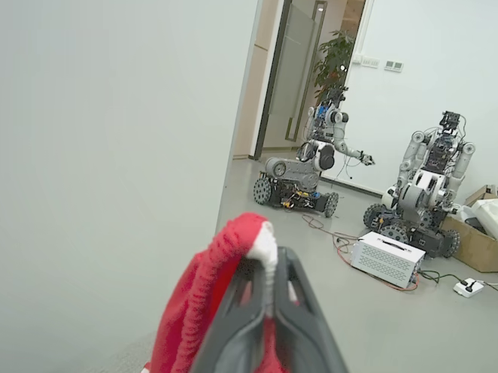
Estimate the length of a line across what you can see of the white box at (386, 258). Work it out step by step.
Actual span ≈ 36.0 cm
Edges: (354, 244), (415, 271)
Span in the image = sqrt((415 - 354)^2 + (271 - 244)^2) = 67 px
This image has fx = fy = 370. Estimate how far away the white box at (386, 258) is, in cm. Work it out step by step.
Depth = focal length * actual span / span in the image = 370 * 36.0 / 67 = 198.8 cm
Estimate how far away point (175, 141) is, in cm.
90.2
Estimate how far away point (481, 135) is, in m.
3.761
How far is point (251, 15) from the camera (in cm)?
96.7
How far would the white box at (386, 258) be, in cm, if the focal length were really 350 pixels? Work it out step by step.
Depth = focal length * actual span / span in the image = 350 * 36.0 / 67 = 188.1 cm
